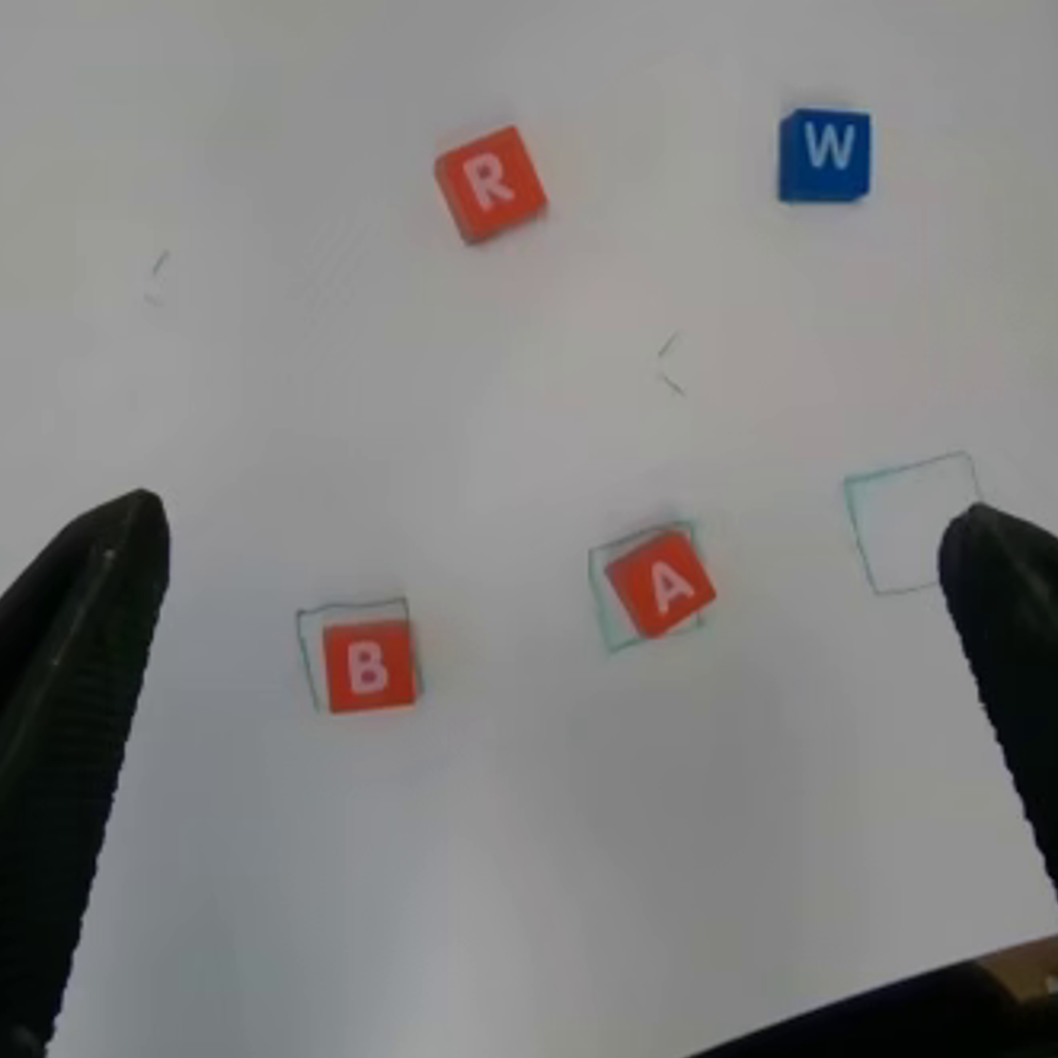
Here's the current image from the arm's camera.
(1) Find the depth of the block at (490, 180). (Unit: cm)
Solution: about 35.8 centimetres
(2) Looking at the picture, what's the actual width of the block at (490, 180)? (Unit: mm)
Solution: about 32 millimetres
